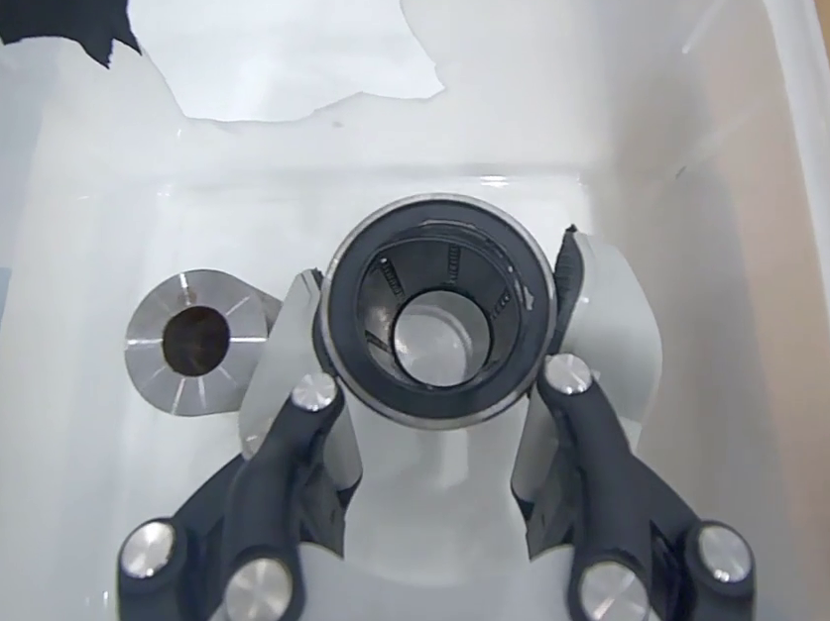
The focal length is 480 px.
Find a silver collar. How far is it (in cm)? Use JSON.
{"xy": [193, 340], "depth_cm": 12.4}
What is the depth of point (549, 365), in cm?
9.2
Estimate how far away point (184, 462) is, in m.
0.161
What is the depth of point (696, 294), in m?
0.120
